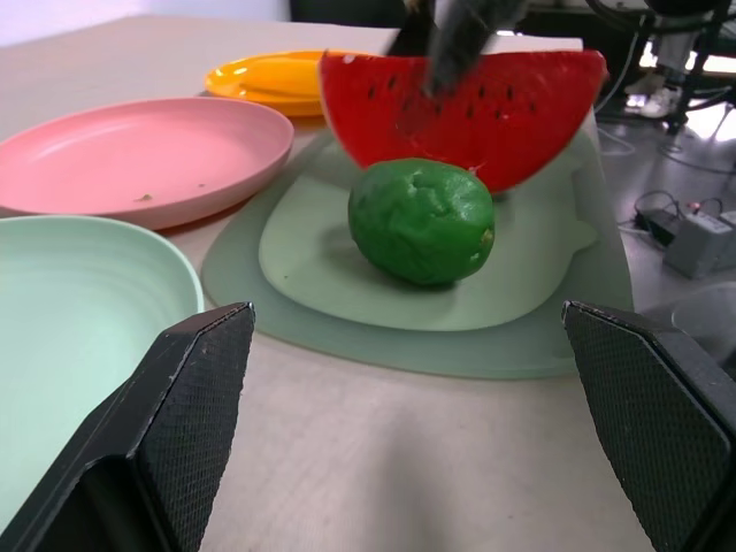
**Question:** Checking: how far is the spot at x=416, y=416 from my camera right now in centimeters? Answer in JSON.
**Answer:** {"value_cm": 15.9}

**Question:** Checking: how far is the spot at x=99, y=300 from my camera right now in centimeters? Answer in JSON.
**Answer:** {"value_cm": 19.8}

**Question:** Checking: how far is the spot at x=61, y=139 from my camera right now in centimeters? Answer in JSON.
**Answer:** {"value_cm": 32.6}

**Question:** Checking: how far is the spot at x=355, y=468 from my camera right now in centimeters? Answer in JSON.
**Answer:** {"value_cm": 14.4}

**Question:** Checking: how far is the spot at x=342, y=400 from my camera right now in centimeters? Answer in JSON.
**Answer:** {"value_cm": 16.5}

